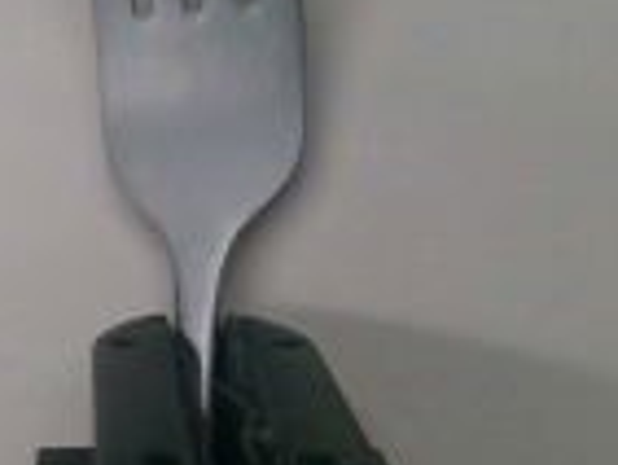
From the viewpoint of this photo, the fork at pixel column 190, row 10 is 10 centimeters away.
The straight-line distance between the fork at pixel column 190, row 10 and point column 344, row 366 is 4 centimeters.
Looking through the camera, point column 46, row 186 is about 12 centimeters away.
Measured from the camera, point column 344, row 366 is 11 centimeters away.
Looking through the camera, point column 291, row 94 is about 10 centimeters away.
For point column 335, row 427 versus point column 607, row 164, closer to the camera is point column 335, row 427.
